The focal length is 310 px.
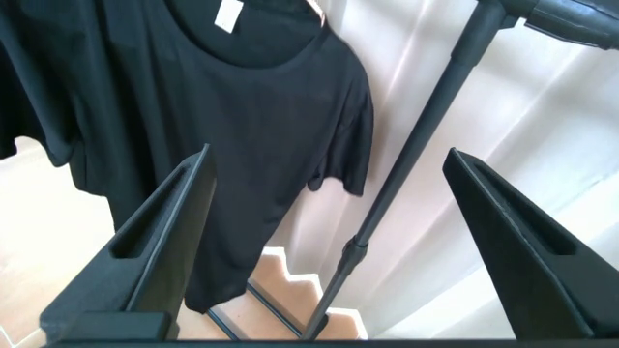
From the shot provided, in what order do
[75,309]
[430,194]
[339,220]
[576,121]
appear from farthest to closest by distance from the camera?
[339,220], [430,194], [576,121], [75,309]

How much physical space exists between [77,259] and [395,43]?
3.949ft

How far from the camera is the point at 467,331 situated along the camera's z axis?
74.3 cm

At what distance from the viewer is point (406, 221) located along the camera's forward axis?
73.1 cm

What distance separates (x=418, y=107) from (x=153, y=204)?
1.647 ft

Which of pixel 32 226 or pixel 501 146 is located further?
pixel 32 226

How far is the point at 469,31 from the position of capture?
21.9 cm

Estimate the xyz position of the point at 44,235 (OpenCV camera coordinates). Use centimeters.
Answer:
(-94.3, 21.7, 109.1)

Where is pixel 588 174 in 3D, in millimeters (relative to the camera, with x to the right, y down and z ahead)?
(368, 0, 406)

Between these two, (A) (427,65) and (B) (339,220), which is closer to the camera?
(A) (427,65)

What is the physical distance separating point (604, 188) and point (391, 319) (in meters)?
0.705

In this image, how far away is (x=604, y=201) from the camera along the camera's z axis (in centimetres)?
40.7

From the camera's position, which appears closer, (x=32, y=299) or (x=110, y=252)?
(x=110, y=252)

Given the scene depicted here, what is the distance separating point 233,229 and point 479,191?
0.537 meters

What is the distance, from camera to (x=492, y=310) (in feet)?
2.132

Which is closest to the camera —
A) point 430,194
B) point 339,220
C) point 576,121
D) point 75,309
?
point 75,309

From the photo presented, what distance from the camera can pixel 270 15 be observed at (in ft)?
1.491

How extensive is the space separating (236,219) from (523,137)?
0.496 meters

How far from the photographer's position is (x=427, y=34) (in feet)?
1.542

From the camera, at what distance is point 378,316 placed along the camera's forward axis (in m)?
1.011

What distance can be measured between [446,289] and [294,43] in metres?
0.607

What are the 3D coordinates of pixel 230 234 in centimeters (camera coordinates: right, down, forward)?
(-15.1, 11.6, 60.2)

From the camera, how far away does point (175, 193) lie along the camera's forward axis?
11.3cm
